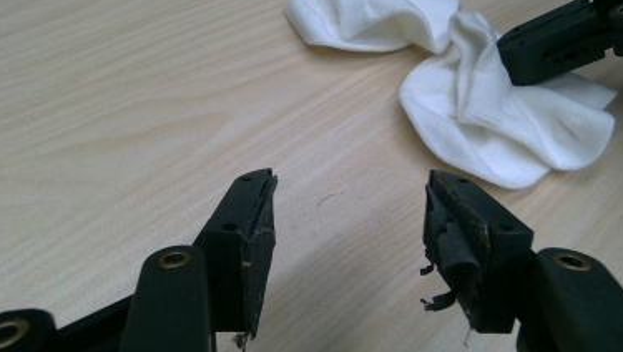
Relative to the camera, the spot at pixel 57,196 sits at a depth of 0.13 m.
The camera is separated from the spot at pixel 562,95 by 0.16 m.
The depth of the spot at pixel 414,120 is 0.15 m.
